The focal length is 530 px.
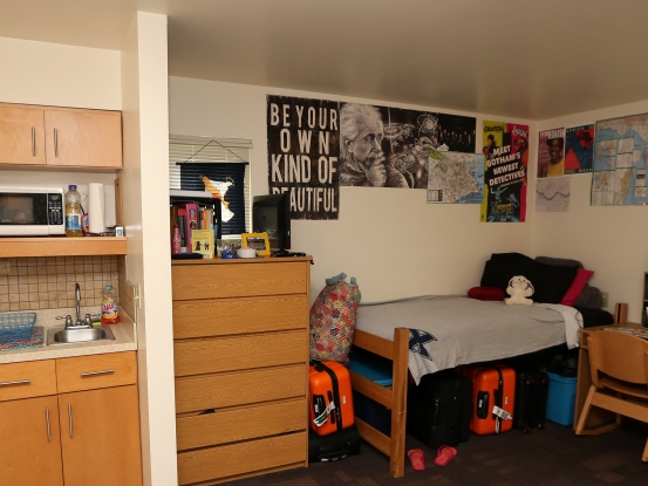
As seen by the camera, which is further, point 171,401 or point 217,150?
point 217,150

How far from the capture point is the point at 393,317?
3.63 m

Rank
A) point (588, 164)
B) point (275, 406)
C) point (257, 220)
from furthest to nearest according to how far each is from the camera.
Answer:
point (588, 164) → point (257, 220) → point (275, 406)

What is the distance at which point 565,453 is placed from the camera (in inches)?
138

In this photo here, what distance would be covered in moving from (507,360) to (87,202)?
3377 mm

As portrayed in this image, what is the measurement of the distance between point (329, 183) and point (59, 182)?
1.91 meters

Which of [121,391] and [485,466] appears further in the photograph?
[485,466]

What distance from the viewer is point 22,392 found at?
2.54 m

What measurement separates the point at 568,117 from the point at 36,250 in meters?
4.40

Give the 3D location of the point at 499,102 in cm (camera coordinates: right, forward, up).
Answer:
(143, 436, 114)

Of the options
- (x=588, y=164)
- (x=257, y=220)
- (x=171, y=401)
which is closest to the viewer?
(x=171, y=401)

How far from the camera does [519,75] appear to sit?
3554mm

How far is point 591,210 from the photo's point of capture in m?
4.61

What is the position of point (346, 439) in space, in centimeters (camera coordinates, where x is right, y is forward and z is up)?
(14, 338, -129)

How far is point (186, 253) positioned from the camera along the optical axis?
292cm

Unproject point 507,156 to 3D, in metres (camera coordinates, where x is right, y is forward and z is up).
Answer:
(1.72, 4.99, 0.81)

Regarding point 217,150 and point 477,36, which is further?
point 217,150

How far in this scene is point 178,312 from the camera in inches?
112

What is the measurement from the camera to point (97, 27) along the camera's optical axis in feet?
8.80

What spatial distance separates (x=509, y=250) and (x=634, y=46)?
95.9 inches

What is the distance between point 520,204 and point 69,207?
397 cm

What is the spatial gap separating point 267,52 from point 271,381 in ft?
6.34

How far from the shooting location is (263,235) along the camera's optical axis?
10.6ft
